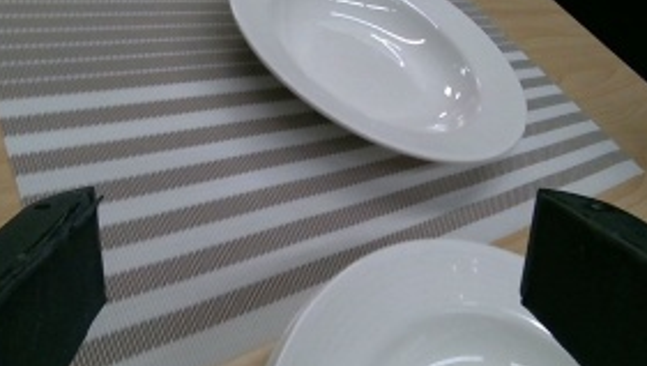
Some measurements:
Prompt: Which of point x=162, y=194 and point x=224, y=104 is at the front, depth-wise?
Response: point x=162, y=194

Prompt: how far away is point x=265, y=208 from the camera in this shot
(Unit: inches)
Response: 10

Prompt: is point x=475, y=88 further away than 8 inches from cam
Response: yes

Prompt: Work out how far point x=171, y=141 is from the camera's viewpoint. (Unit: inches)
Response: 10

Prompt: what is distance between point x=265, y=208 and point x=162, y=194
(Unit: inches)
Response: 2

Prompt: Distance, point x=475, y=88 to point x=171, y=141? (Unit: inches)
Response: 9

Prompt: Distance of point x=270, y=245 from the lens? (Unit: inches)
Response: 9

